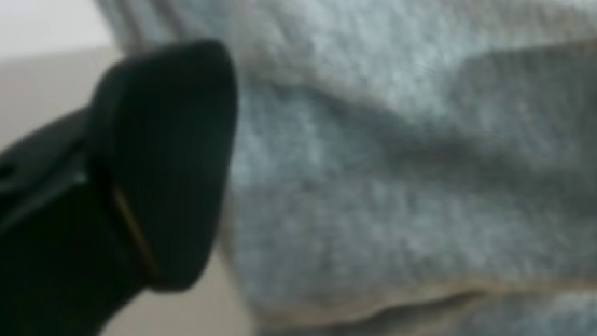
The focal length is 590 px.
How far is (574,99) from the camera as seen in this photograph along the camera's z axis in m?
0.117

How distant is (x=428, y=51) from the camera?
0.123 meters

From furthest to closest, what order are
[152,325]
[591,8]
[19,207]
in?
1. [152,325]
2. [591,8]
3. [19,207]

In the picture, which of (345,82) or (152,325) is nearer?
(345,82)

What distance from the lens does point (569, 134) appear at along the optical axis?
0.119m

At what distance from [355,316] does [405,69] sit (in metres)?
0.067

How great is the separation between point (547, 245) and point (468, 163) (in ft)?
0.090

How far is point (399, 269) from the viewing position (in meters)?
0.141

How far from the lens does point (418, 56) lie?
12.4 centimetres

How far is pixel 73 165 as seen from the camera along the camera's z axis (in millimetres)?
81

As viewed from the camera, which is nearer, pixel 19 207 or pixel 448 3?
pixel 19 207

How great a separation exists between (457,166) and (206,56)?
0.203ft

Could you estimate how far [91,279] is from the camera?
8.4cm

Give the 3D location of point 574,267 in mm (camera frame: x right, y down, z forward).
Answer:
(64, 24, 129)

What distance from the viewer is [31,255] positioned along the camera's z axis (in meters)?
0.076

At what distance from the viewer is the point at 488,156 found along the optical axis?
0.127 meters

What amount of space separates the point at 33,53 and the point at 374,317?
0.107 meters

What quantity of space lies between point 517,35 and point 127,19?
0.295 feet

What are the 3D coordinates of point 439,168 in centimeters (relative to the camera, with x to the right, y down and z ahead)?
(3.2, 0.0, 13.3)

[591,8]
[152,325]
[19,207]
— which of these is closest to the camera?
[19,207]

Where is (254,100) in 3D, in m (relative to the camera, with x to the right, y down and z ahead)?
(-0.009, -0.016, 0.139)
